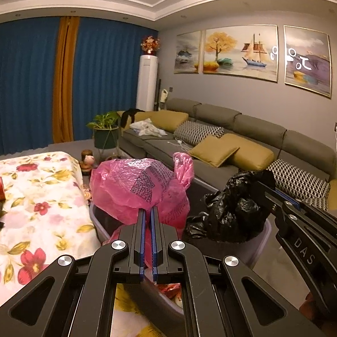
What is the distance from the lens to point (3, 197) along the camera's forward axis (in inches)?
9.58

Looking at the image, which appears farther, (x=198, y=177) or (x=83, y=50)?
(x=83, y=50)

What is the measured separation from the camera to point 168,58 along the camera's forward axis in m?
2.88

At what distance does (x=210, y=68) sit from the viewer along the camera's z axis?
2244mm

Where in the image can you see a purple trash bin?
(101,223)

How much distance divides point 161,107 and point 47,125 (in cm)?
214.8

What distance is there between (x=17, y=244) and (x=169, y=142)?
2.00m

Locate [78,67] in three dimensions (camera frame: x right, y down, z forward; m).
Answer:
(-1.497, -1.773, 2.316)

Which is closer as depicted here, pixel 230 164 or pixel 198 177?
pixel 198 177

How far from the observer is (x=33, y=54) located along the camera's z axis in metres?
1.69

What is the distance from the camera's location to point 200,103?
2470mm

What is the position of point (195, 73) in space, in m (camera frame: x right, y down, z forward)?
(0.481, -1.536, 2.479)

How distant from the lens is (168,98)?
10.147 feet

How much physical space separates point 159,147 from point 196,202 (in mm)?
1563

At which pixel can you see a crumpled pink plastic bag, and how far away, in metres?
(139, 188), 0.119 metres

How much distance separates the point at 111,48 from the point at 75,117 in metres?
1.47

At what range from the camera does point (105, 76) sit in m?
2.69

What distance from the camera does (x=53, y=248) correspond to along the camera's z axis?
19.8 cm

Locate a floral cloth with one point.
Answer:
(42, 216)

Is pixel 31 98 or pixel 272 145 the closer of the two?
pixel 272 145
